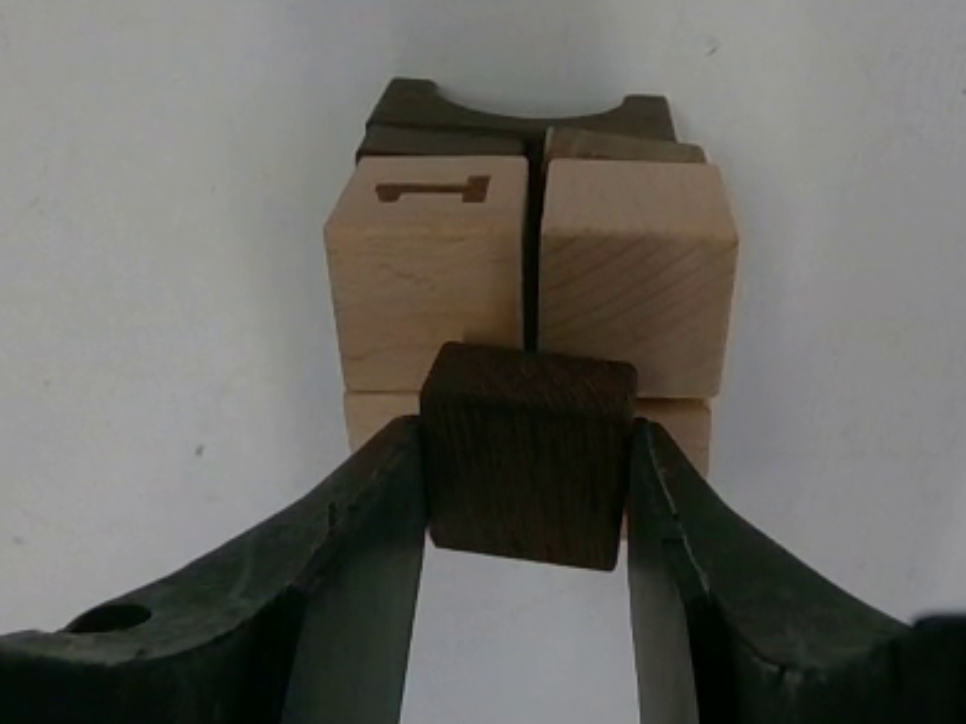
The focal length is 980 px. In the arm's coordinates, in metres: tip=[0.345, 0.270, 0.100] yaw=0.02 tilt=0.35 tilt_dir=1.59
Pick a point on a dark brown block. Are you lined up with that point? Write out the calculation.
Dark brown block: at (529, 455)
Going straight down, the gripper lands at: (525, 437)
Error right in the picture ≈ 0.001 m
Error up in the picture ≈ 0.004 m
Picture right, in the arm's axes = (cos(yaw), sin(yaw)) = (cos(0.02), sin(0.02)) = (1.000, 0.020)
Picture up, in the arm's axes = (-sin(yaw), cos(yaw)) = (-0.020, 1.000)
Move = error right × picture right + error up × picture up = 0.001 × (1.000, 0.020) + 0.004 × (-0.020, 1.000) = (0.001, 0.004) m
Target = tip + move = (0.345, 0.270) + (0.001, 0.004) = (0.346, 0.274) m
Length of the move = √(0.001² + 0.004²) = 0.004 m
Lined up (within 0.02 m)? 0.004 < 0.02, so yes
